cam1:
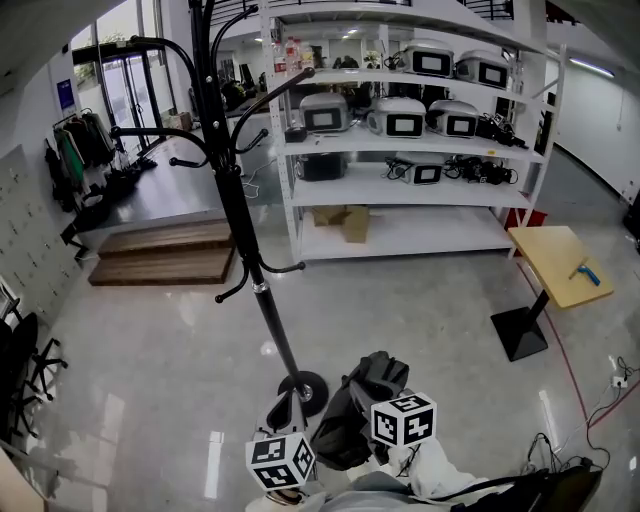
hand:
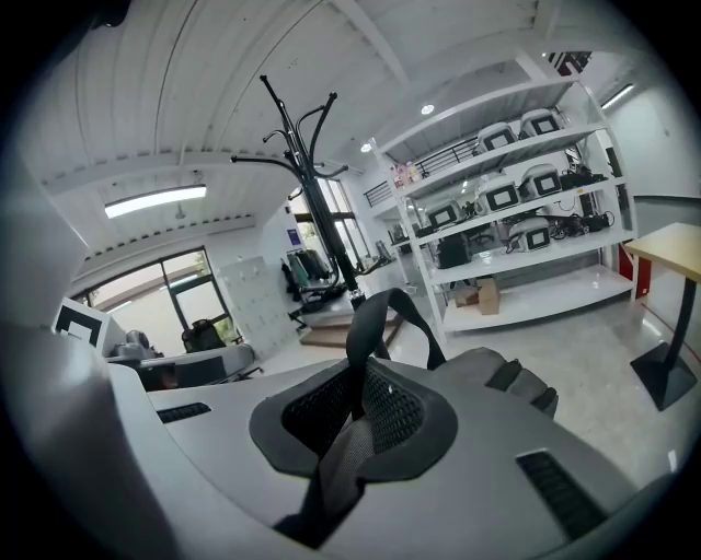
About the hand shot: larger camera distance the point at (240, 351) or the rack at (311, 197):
The rack at (311, 197).
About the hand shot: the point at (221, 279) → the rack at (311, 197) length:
2.9 metres.
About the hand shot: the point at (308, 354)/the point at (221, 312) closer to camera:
The point at (308, 354).
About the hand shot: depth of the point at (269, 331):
2.8 metres.
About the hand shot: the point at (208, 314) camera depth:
2.5 metres.
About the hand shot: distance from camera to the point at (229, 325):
2.8 metres.
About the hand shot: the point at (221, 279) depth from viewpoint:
2.3 metres.
